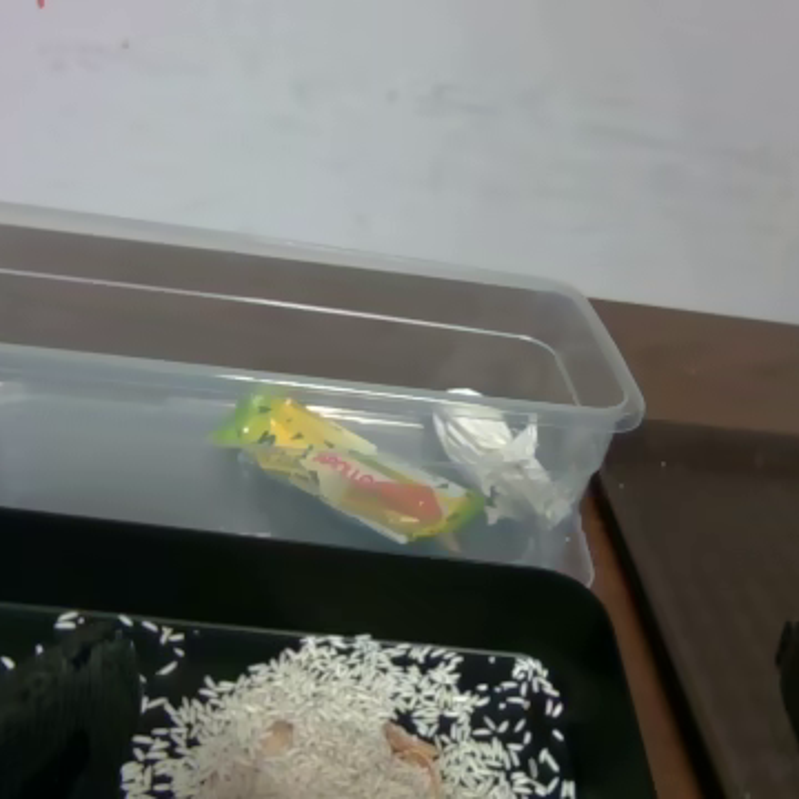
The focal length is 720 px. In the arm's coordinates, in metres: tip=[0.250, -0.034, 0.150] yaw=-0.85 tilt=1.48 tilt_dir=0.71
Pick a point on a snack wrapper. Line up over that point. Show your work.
Snack wrapper: at (416, 507)
Going straight down, the gripper lands: below the picture
Error right in the picture ~ 0.008 m
Error up in the picture ~ 0.162 m
Picture right, in the arm's axes = (cos(yaw), sin(yaw)) = (cos(-0.85), sin(-0.85)) = (0.660, -0.751)
Picture up, in the arm's axes = (-sin(yaw), cos(yaw)) = (0.751, 0.660)
Move = error right * picture right + error up * picture up = 0.008 * (0.660, -0.751) + 0.162 * (0.751, 0.660) = (0.127, 0.101) m
Goal = tip + move = (0.250, -0.034) + (0.127, 0.101) = (0.377, 0.067) m
Length of the move = sqrt(0.127**2 + 0.101**2) = 0.162 m
Lined up before moving (within 0.02 m)? 0.162 >= 0.02, so no
